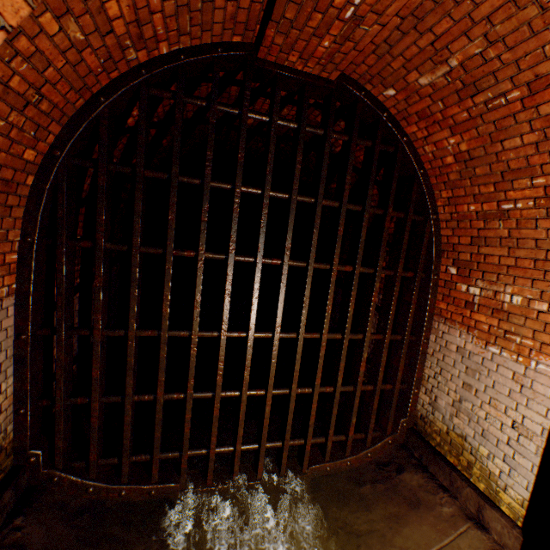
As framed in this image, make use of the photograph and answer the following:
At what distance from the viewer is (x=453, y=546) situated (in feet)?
8.88

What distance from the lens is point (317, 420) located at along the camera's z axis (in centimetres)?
460

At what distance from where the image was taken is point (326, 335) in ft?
10.9

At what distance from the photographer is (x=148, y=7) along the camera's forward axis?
72.4 inches

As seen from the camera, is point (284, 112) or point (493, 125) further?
point (284, 112)

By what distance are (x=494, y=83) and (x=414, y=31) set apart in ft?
2.42

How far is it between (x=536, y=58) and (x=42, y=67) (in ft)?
10.5

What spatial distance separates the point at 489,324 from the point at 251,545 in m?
3.38

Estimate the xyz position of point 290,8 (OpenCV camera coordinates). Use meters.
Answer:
(0.11, -1.91, 1.97)

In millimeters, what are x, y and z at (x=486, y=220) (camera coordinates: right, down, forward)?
(2201, -567, 2857)

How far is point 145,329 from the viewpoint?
283cm

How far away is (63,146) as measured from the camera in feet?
7.50

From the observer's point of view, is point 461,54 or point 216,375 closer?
point 461,54

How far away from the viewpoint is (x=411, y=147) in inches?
124

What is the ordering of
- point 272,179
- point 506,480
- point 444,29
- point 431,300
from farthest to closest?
point 272,179, point 431,300, point 506,480, point 444,29

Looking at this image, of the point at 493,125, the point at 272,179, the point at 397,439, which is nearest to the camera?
the point at 493,125

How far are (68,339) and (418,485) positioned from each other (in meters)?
4.21

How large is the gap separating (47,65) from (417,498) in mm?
5169

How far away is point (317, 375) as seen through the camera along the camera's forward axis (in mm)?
3369

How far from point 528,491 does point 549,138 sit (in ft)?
10.1

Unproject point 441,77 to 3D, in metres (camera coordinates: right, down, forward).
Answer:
(1.42, -1.68, 2.35)

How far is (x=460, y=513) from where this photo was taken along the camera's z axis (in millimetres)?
2906

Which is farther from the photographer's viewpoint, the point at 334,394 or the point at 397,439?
the point at 397,439
